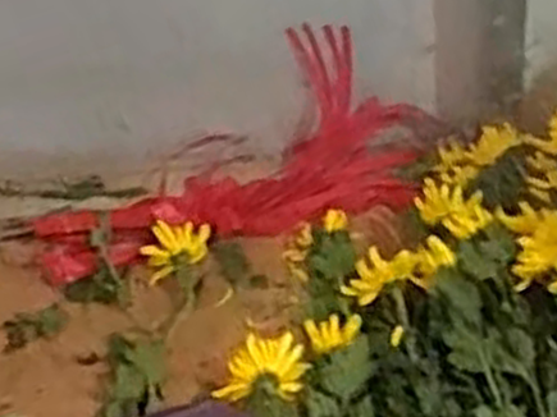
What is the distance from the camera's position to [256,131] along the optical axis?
1132 mm

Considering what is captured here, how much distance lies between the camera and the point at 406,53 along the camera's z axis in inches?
42.63

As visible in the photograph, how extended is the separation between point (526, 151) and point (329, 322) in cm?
27.7

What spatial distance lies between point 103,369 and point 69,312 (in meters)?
0.083

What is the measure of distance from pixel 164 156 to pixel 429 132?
0.309 meters

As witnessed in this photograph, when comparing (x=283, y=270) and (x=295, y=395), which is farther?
(x=283, y=270)

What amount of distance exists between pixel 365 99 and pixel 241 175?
165 millimetres

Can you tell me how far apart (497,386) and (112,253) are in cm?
43.2

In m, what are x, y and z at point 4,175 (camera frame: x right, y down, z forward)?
(-0.316, -0.039, 1.179)

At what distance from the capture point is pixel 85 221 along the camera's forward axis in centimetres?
108.5

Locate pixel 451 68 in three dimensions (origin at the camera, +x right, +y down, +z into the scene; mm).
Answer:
(194, -158, 1097)

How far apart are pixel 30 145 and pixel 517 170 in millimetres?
561

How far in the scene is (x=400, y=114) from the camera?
110.8 cm

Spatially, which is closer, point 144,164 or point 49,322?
point 49,322

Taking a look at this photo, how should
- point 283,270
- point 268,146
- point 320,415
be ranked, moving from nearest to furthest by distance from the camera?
point 320,415
point 283,270
point 268,146

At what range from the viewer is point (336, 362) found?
90.8 centimetres

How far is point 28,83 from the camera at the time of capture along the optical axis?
3.731 ft

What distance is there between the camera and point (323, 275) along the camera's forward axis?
1.013 meters

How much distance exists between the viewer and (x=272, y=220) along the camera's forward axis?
106.5 centimetres

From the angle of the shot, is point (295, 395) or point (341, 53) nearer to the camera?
point (295, 395)

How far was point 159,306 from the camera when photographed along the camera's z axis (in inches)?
40.50

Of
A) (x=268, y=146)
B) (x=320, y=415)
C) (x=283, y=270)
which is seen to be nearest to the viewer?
(x=320, y=415)

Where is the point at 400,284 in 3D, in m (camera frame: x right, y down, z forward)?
(0.118, 0.074, 0.956)
